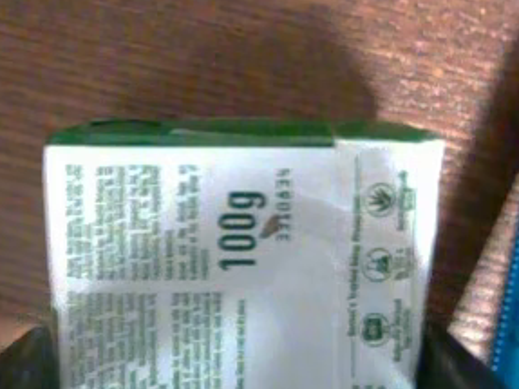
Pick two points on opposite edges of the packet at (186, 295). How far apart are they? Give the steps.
True size ≈ 5.0 cm
Edge pixels: (55, 295), (424, 295)
Size in the image = 424 − 55 = 369 px
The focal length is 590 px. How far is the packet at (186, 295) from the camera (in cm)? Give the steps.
Distance = focal length × true size ÷ size in the image = 590 × 5.0 ÷ 369 = 8.0 cm
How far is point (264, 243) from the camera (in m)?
0.078
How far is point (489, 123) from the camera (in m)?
0.107
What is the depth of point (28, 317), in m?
0.109
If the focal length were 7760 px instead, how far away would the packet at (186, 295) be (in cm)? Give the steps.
Distance = focal length × true size ÷ size in the image = 7760 × 5.0 ÷ 369 = 105.1 cm
